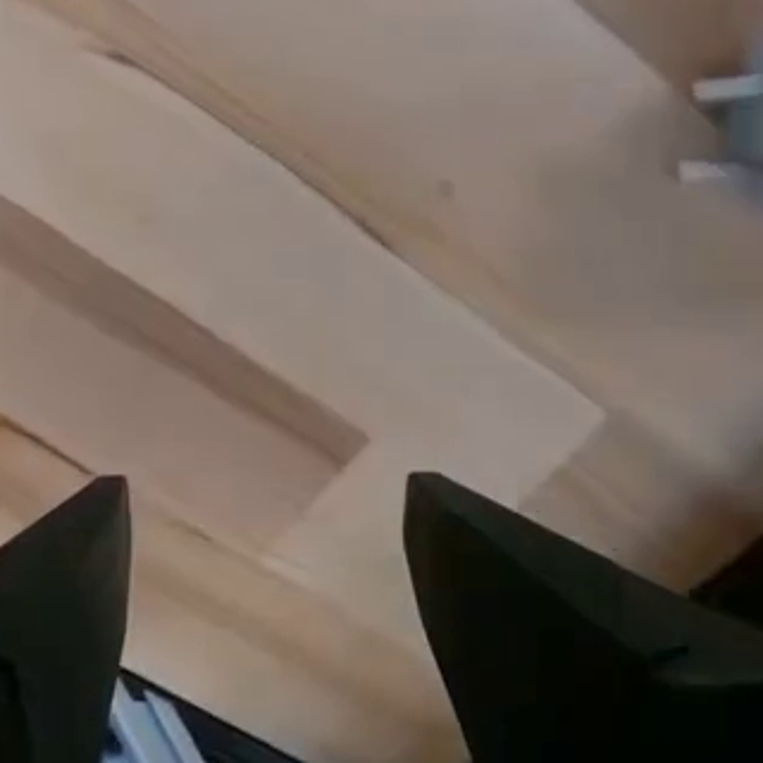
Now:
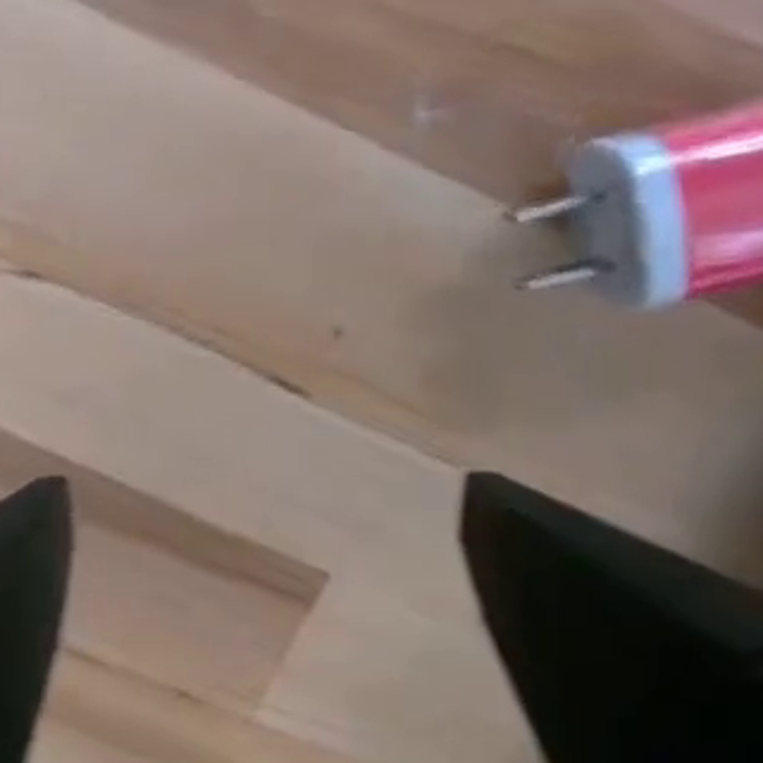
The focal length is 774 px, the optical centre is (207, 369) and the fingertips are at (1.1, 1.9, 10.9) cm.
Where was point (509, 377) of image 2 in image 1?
[609, 269]
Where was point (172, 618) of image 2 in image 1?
[201, 456]
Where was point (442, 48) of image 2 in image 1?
out of view
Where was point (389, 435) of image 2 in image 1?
[467, 307]
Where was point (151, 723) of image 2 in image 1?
[159, 554]
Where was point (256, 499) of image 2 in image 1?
[313, 350]
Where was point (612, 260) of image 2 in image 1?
out of view
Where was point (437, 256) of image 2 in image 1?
[575, 126]
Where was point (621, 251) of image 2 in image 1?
out of view
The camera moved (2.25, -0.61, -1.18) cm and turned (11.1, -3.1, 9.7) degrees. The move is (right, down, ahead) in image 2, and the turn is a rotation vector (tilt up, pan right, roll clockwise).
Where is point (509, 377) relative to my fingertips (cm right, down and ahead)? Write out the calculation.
Match in image 1: (609, 269)
Lens distortion: small
Corrected for the turn = (609, 269) rotated by (-11.1, 3.1, -9.7) degrees = (647, 347)
Parallax in x = 647 - 509 = 138 px
Pixels from centre = 647 - 207 = 440 px
Depth = (focal length × move right - pixels from centre × move ahead) / parallax = (774 × 2.25 - 440 × (-1.18)) / 138 = (1741.5 - (-519.2)) / 138 = 2260.7 / 138 = 16.4 cm
Right of the camera = (x - centre x) × depth / focal length = (509 - 207) × 16.4 / 774 = 6.4 cm
Down from the camera = (y - centre y) × depth / focal length = (377 - 369) × 16.4 / 774 = 0.2 cm
Offset = (right, down, depth) - fingertips = (6.4, 0.2, 16.4) - (1.1, 1.9, 10.9) = (5.3, -1.7, 5.5) cm
Between the fingers? no
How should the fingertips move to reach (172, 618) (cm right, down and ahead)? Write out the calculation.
Match in image 1: (201, 456)
Lens distortion: small
Corrected for the turn = (201, 456) rotated by (-11.1, 3.1, -9.7) degrees = (272, 609)
Parallax in x = 272 - 172 = 100 px
Pixels from centre = 272 - 207 = 65 px
Depth = (focal length × move right - pixels from centre × move ahead) / parallax = (774 × 2.25 - 65 × (-1.18)) / 100 = (1741.5 - (-76.7)) / 100 = 1818.2 / 100 = 18.2 cm
Right of the camera = (x - centre x) × depth / focal length = (172 - 207) × 18.2 / 774 = -0.8 cm
Down from the camera = (y - centre y) × depth / focal length = (618 - 369) × 18.2 / 774 = 5.9 cm
Offset = (right, down, depth) - fingertips = (-0.8, 5.9, 18.2) - (1.1, 1.9, 10.9) = (-1.9, 4.0, 7.3) cm
Between the fingers? no
